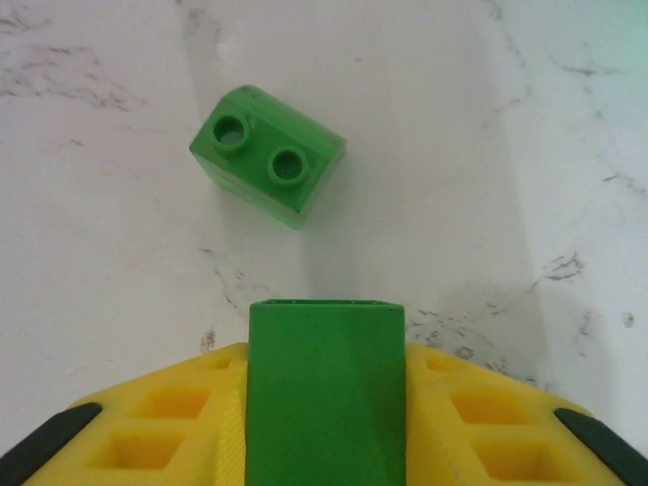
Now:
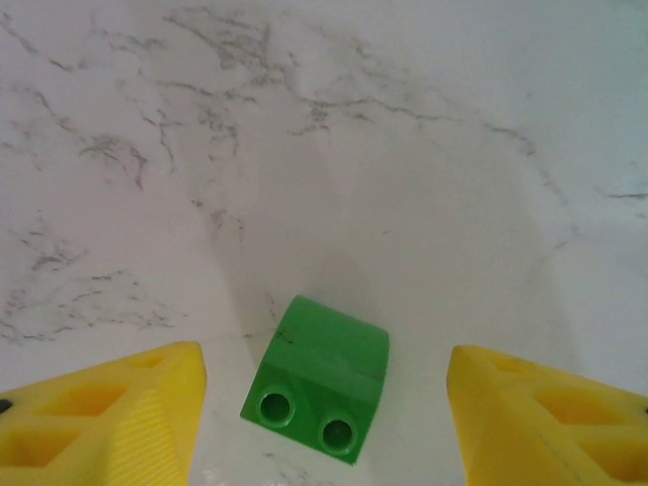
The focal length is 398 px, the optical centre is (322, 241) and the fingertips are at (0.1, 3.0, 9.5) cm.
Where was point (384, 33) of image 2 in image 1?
out of view
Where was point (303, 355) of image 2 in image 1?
[263, 106]
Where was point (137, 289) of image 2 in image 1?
[96, 67]
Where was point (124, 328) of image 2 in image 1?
[74, 103]
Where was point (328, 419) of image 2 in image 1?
[281, 148]
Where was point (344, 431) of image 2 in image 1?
[295, 171]
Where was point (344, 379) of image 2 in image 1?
[302, 135]
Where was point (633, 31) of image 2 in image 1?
out of view
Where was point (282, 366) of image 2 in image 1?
[242, 105]
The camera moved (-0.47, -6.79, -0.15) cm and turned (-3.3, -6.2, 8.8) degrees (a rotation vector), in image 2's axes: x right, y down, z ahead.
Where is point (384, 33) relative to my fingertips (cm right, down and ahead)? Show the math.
Same point in image 1: out of view, so can't triangulate
Estimated depth: about 13.4 cm
Right of the camera = (x - centre x) * depth / focal length = (384 - 322) * 13.4 / 398 = 2.1 cm
Down from the camera = (y - centre y) * depth / focal length = (33 - 241) * 13.4 / 398 = -7.0 cm
Offset = (right, down, depth) - fingertips = (2.1, -7.0, 13.4) - (0.1, 3.0, 9.5) = (2.0, -10.0, 3.9) cm
Between the fingers? no
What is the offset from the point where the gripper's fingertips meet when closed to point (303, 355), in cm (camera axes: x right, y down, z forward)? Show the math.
Same point in image 1: (263, 106)
Lens distortion: small
Without the rotation = (263, 106) rotated by (3.3, 6.2, -8.8) degrees = (284, 89)
Shift in y = 89 - 355 = -266 px
Pixels from centre = 89 - 241 = -152 px
Depth = (focal length * move down - pixels from centre * move ahead) / shift = (398 * (-6.79) - (-152) * (-0.15)) / (-266) = (-2702.42 - 22.8) / (-266) = -2725.22 / (-266) = 10.2 cm
Right of the camera = (x - centre x) * depth / focal length = (303 - 322) * 10.2 / 398 = -0.5 cm
Down from the camera = (y - centre y) * depth / focal length = (355 - 241) * 10.2 / 398 = 2.9 cm
Offset = (right, down, depth) - fingertips = (-0.5, 2.9, 10.2) - (0.1, 3.0, 9.5) = (-0.6, -0.1, 0.7) cm
Between the fingers? maybe
